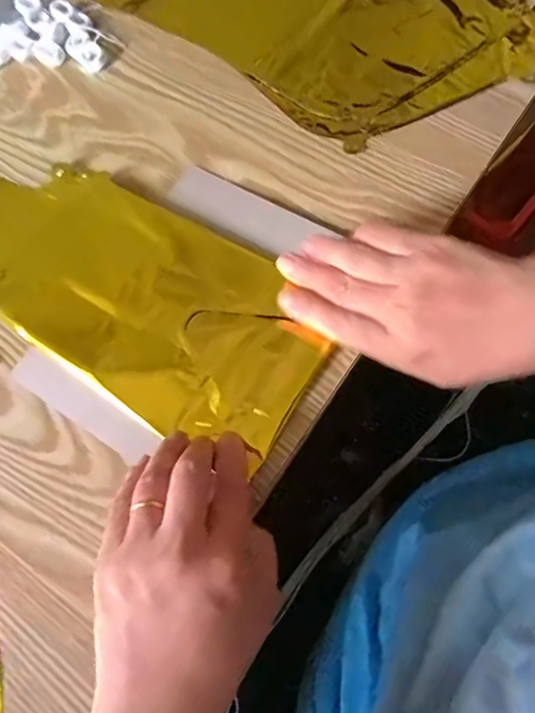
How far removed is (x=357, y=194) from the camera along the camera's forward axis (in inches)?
14.07

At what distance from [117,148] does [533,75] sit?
13.04 inches

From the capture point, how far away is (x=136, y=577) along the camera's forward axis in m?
0.240

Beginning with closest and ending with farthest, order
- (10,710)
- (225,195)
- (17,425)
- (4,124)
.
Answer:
(10,710)
(17,425)
(225,195)
(4,124)

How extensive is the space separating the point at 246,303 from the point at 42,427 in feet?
0.481

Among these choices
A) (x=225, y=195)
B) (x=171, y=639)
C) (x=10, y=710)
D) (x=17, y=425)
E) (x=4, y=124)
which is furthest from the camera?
(x=4, y=124)

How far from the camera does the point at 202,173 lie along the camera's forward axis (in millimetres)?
378

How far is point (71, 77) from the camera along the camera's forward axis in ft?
1.401

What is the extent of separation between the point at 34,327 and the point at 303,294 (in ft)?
0.577

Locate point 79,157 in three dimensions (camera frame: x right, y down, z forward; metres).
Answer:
(-0.142, -0.153, 0.392)

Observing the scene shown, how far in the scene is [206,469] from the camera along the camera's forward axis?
0.265m

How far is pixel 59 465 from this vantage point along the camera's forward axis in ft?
1.054

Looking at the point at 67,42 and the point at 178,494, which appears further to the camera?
the point at 67,42

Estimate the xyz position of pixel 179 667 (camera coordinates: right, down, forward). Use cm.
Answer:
(-3.6, 13.2, 23.1)

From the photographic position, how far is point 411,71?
391 millimetres

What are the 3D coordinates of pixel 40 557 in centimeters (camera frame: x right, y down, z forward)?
(-12.7, 11.2, 30.6)

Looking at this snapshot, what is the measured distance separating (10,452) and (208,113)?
28.2 centimetres

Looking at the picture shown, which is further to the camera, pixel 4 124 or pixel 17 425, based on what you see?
pixel 4 124

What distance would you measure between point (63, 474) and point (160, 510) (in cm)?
9.4

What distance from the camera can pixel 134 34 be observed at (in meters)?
0.434

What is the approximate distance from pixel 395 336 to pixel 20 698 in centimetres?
26.9

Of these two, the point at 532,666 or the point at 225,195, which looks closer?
the point at 532,666

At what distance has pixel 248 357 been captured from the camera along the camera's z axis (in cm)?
32.6
